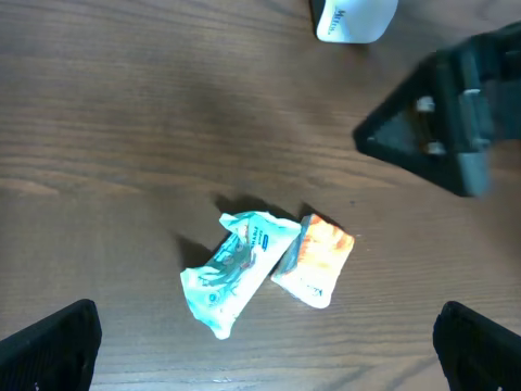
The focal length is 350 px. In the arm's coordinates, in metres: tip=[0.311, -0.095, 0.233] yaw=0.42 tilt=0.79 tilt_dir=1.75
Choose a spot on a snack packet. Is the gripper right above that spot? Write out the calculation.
Snack packet: pixel (220, 284)
Where the gripper would land: (205, 309)
Gap right in the image ≈ 0.012 m
Gap up in the image ≈ 0.021 m
Image right, in the arm's axes = (cos(yaw), sin(yaw)) = (cos(0.42), sin(0.42)) = (0.913, 0.408)
Image up, in the arm's axes = (-sin(yaw), cos(yaw)) = (-0.408, 0.913)
Move = gap right * image right + gap up * image up = 0.012 * (0.913, 0.408) + 0.021 * (-0.408, 0.913) = (0.002, 0.024) m
Goal = tip + move = (0.311, -0.095) + (0.002, 0.024) = (0.313, -0.071) m
Distance to move = sqrt(0.002^2 + 0.024^2) = 0.024 m
Lined up (within 0.02 m)? 0.024 >= 0.02, so no
